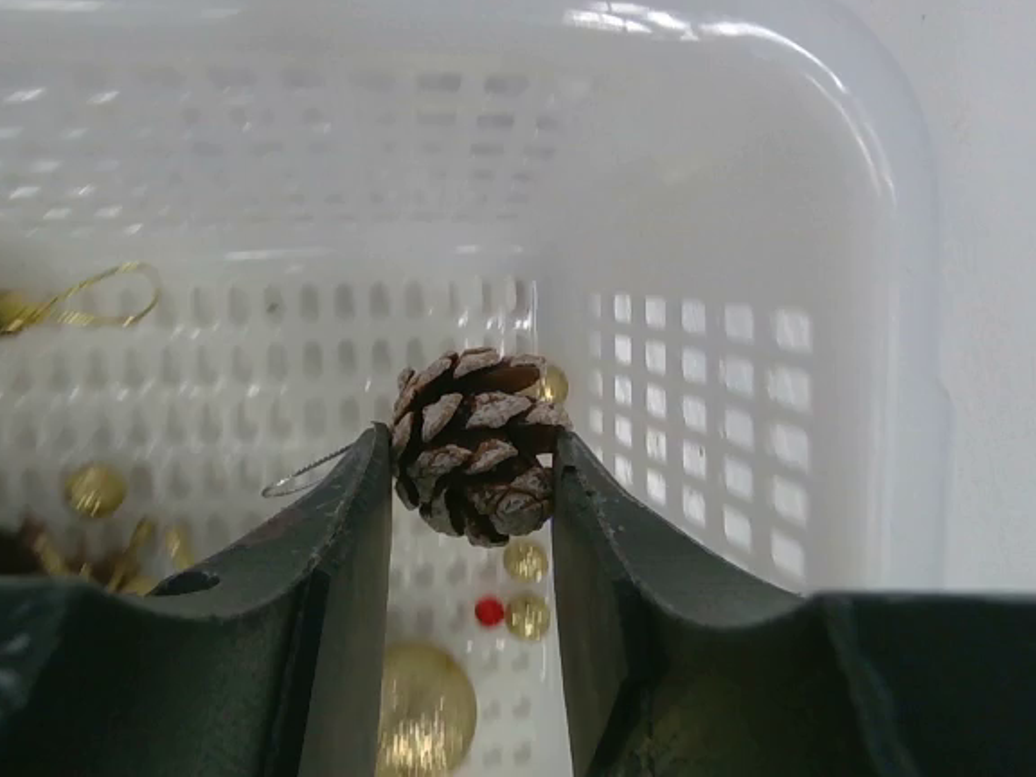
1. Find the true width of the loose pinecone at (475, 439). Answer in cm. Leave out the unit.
3.2
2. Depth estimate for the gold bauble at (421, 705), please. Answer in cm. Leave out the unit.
18.2
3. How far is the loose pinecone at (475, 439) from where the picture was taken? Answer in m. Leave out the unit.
0.137
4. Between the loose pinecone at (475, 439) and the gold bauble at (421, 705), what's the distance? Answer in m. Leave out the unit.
0.088
